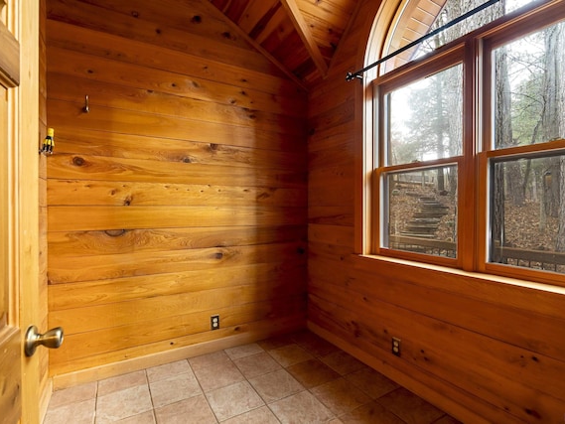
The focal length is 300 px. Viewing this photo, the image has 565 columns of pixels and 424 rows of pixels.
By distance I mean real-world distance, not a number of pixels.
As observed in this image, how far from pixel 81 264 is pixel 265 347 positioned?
1.53m

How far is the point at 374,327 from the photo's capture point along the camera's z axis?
215 cm

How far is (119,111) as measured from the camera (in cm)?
208

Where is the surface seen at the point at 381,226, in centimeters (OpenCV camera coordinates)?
(73, 11, 221)

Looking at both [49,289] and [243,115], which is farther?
[243,115]

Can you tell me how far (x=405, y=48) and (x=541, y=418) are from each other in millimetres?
2044

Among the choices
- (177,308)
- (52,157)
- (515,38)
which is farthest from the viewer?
(177,308)

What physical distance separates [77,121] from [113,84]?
0.35 m

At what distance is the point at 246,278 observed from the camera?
8.45 feet

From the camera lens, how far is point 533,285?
1.39 meters

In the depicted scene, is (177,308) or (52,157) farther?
(177,308)

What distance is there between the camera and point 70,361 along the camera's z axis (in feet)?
6.46

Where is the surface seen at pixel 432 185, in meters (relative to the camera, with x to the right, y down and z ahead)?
(0.96, -0.17, 1.93)

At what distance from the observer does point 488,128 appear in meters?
1.65

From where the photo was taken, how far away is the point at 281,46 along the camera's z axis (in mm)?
2537

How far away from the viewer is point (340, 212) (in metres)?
2.45

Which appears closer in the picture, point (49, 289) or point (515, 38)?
point (515, 38)

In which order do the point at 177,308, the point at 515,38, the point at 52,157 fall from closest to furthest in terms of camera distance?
the point at 515,38 < the point at 52,157 < the point at 177,308

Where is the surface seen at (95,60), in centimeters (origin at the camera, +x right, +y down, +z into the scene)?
(-126, -102, 201)

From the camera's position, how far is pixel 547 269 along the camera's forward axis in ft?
4.70

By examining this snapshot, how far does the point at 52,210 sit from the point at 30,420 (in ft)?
5.17

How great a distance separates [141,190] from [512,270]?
91.3 inches

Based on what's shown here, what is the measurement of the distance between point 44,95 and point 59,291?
1216 mm
